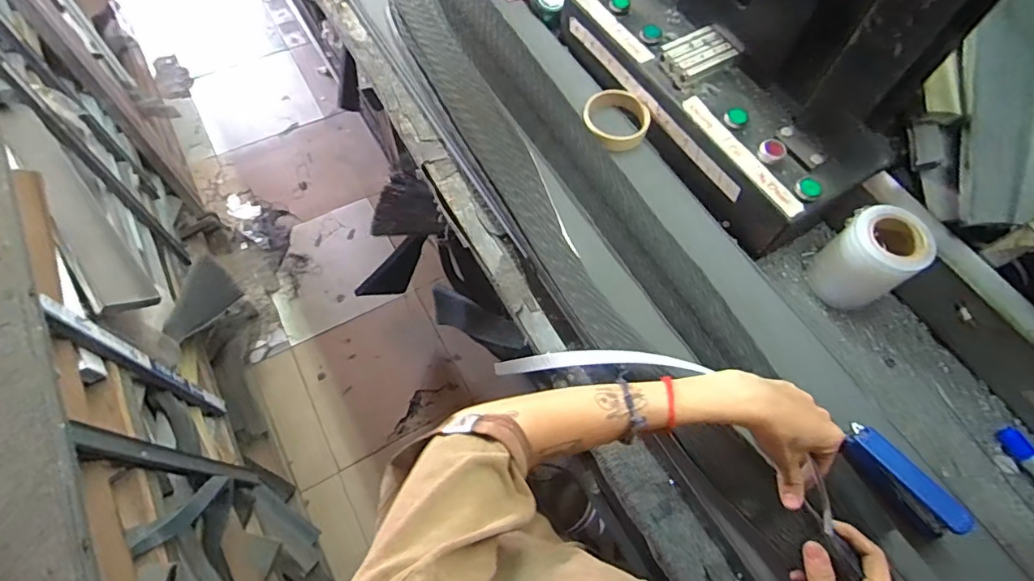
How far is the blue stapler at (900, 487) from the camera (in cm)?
47.3
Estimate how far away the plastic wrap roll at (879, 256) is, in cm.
58.2
